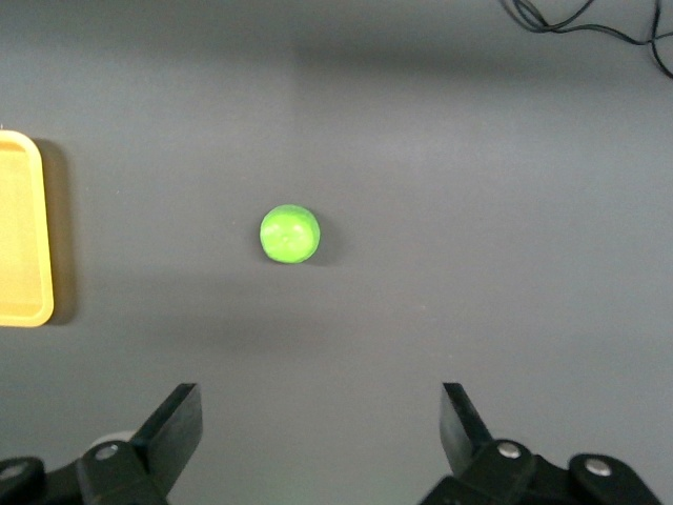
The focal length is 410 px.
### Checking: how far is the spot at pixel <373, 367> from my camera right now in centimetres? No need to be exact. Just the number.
60

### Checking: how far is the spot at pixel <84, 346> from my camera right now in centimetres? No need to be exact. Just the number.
60

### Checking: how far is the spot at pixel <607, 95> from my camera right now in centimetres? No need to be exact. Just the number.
53

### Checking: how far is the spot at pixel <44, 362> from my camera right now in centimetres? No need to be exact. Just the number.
61

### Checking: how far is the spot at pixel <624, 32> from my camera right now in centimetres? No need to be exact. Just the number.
52

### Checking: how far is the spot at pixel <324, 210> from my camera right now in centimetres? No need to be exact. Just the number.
56

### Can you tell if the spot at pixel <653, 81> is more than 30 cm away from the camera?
Yes

